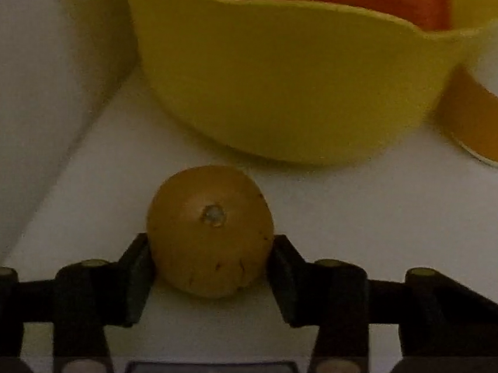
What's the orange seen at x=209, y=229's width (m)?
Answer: 0.044 m
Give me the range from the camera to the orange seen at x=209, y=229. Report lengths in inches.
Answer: 5.5 in
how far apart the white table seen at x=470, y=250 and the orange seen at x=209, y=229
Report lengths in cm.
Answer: 13.3 cm
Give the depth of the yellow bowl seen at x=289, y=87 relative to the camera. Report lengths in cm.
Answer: 15.7 cm
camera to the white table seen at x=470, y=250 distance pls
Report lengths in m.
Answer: 0.177 m
